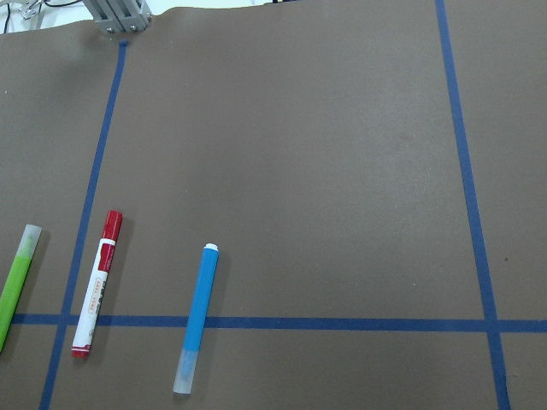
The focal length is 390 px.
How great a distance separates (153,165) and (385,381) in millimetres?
321

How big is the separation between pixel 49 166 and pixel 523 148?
51.8cm

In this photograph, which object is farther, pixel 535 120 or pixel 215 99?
pixel 215 99

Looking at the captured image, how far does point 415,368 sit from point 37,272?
0.385m

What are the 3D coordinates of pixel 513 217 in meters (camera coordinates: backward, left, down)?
(-0.363, -0.221, 0.013)

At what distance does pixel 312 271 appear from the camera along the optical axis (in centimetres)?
37.2

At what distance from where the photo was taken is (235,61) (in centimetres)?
48.7

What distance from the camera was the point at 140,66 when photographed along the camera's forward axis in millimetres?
508

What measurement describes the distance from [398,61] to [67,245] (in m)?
0.421

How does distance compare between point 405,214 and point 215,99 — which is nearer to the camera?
point 405,214

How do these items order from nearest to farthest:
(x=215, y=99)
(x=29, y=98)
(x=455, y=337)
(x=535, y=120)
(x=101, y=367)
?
1. (x=455, y=337)
2. (x=101, y=367)
3. (x=535, y=120)
4. (x=215, y=99)
5. (x=29, y=98)

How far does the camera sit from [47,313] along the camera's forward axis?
1.303 feet

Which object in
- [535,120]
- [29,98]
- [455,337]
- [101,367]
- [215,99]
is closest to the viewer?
[455,337]

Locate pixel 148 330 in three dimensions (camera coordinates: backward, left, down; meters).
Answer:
(-0.374, 0.119, 0.121)

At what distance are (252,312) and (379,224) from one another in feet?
0.482

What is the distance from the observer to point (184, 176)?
43.4 centimetres

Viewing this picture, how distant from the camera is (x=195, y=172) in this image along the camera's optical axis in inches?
17.08

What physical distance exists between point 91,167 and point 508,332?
1.483 feet

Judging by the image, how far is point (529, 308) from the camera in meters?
0.332

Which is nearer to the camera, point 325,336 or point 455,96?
point 325,336

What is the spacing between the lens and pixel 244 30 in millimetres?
504

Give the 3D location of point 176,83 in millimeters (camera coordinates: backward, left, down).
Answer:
(-488, 120, -149)

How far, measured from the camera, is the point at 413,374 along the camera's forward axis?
1.071ft
